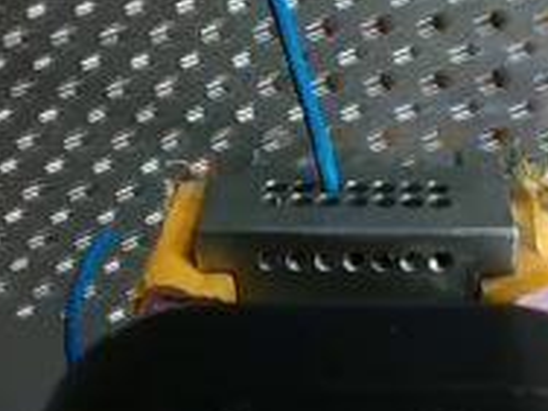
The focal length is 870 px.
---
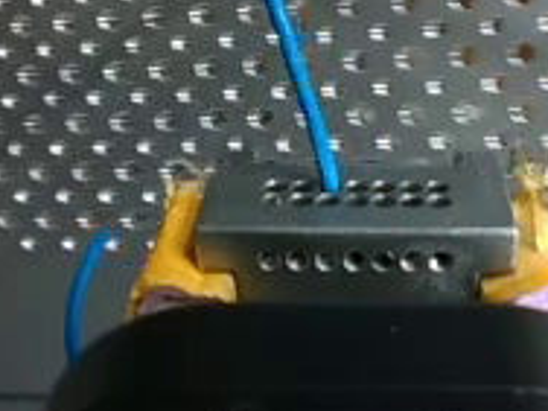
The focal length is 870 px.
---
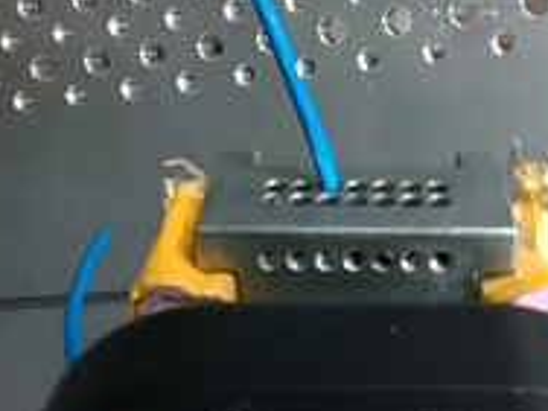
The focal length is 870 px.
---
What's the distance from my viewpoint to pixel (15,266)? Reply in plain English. Its depth is about 32.8 cm.
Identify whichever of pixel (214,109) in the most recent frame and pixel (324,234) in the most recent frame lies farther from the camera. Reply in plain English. My answer is pixel (214,109) in the most recent frame.
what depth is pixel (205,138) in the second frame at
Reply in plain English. Roughly 35.1 cm from the viewpoint.
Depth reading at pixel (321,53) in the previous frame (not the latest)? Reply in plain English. I'd say 32.7 cm.
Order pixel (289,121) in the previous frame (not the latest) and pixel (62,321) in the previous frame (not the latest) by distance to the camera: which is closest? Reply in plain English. Pixel (289,121) in the previous frame (not the latest) is nearer the lens.
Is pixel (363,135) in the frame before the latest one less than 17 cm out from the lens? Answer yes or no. No
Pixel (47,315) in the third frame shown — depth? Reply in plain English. It's roughly 32.8 cm from the lens.
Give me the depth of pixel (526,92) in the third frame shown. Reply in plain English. Its depth is about 25.4 cm.
